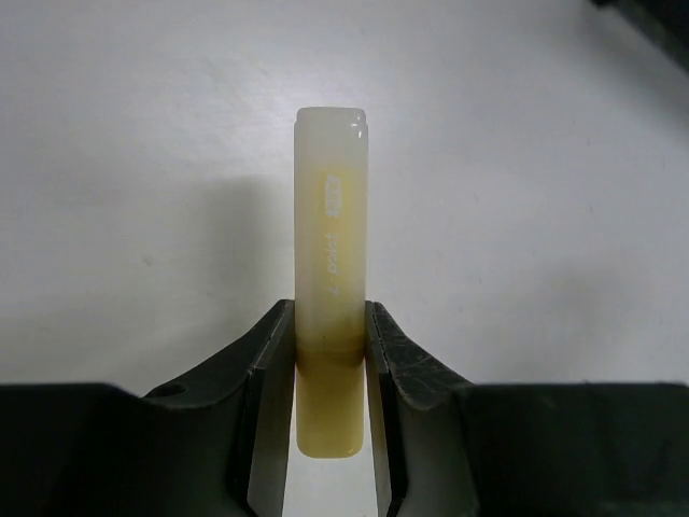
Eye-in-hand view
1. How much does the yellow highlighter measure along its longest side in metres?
0.113
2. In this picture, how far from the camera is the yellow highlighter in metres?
0.131
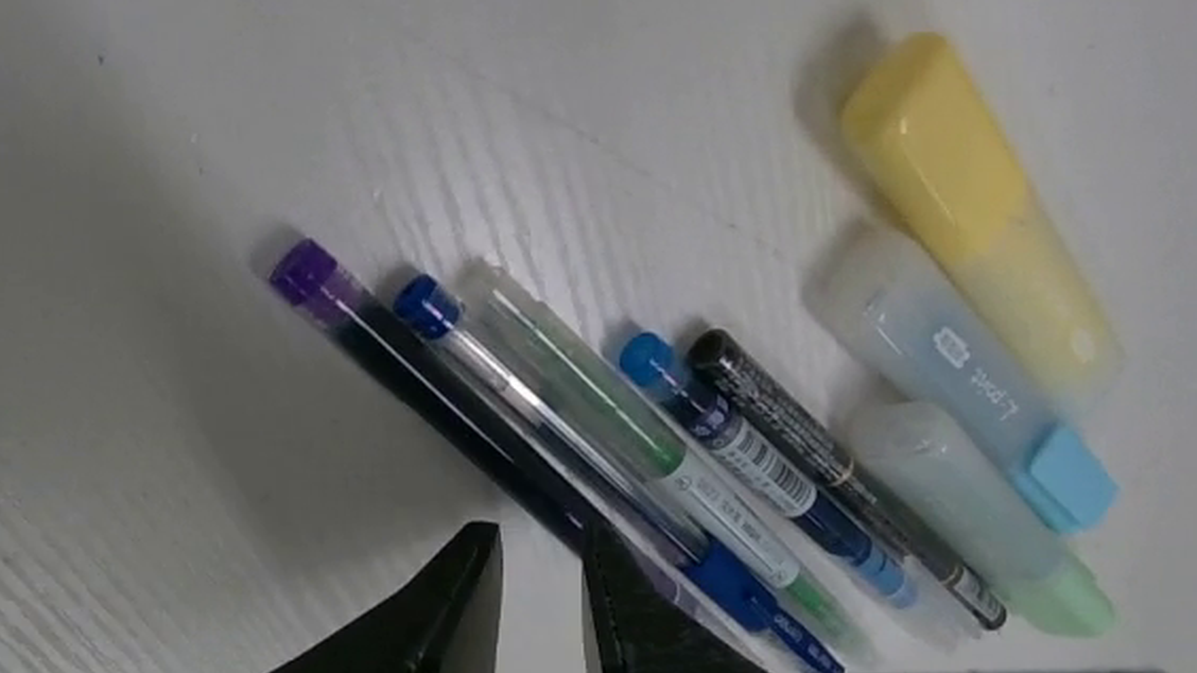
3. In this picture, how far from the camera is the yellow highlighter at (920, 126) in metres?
0.147
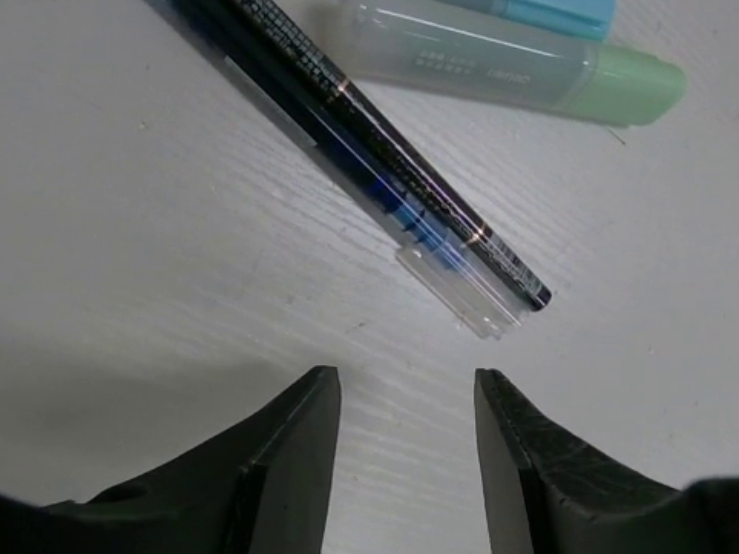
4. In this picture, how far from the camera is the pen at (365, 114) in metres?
0.159
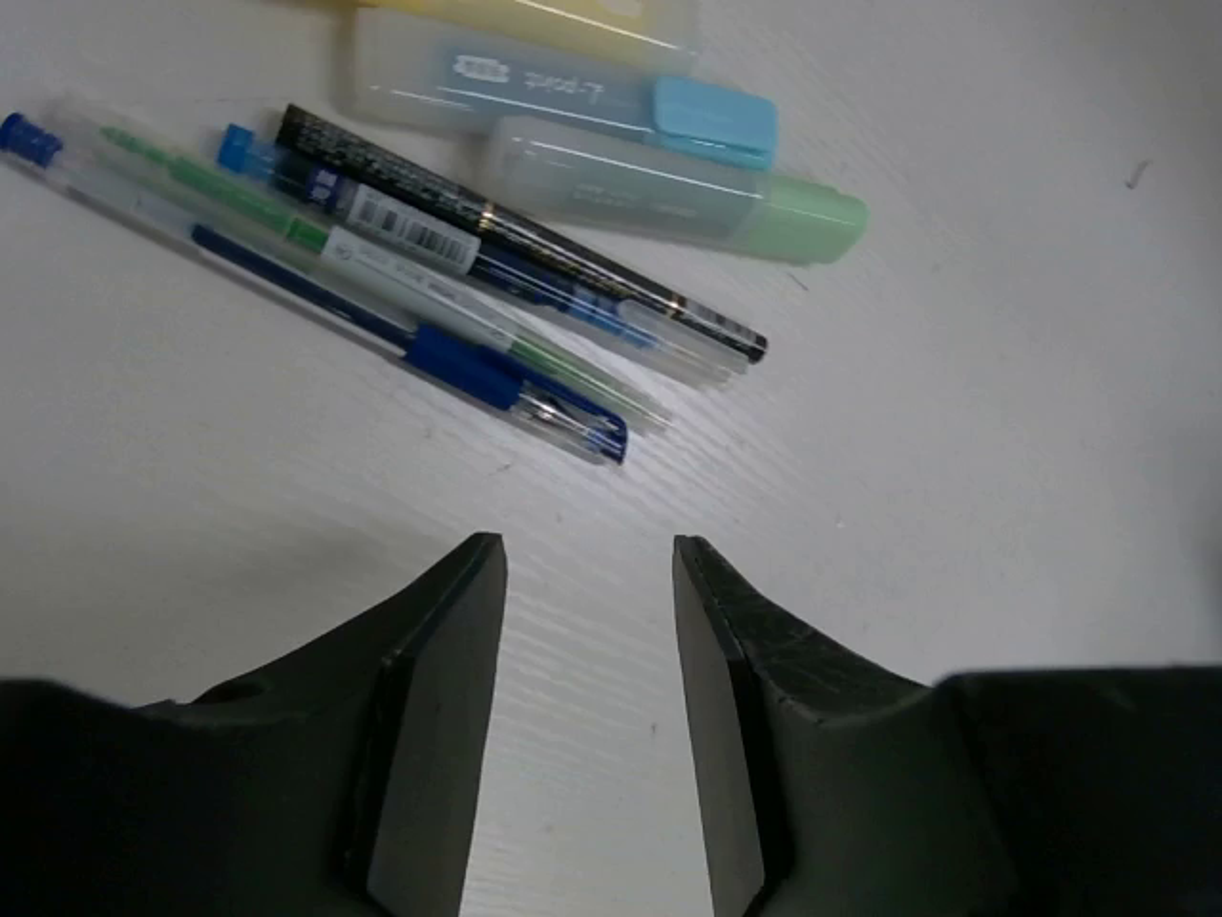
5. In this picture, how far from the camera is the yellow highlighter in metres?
0.192
